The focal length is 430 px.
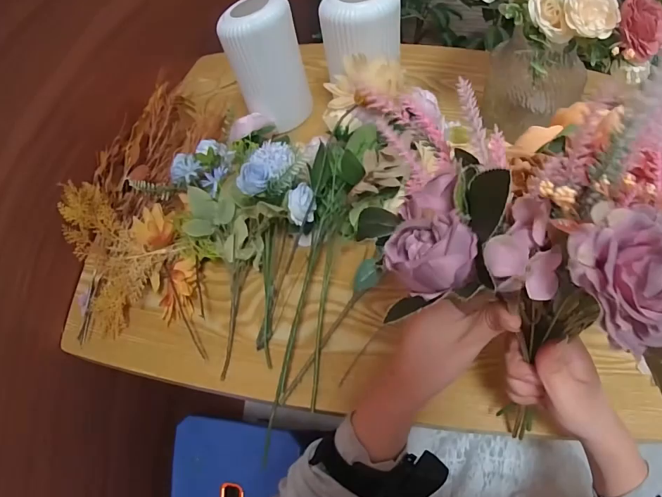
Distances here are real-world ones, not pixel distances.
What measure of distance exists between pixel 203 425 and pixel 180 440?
61 mm

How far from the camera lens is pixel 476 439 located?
52.5 cm

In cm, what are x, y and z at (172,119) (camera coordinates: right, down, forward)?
(-27.9, -21.5, 66.8)

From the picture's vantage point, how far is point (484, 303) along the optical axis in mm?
266

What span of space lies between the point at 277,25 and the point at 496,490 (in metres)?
0.646

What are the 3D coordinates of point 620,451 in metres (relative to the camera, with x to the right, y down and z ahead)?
(0.222, 0.162, 0.258)

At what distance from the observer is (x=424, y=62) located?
2.167 ft

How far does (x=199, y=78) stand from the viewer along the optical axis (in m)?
0.790

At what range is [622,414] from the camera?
13.64 inches

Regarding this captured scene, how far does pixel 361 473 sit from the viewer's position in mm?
308

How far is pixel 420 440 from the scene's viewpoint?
53.6cm

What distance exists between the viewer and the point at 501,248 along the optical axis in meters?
0.189

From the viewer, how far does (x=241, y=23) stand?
47.9 cm

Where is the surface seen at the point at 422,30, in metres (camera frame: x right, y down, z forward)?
(0.270, -0.822, 1.459)
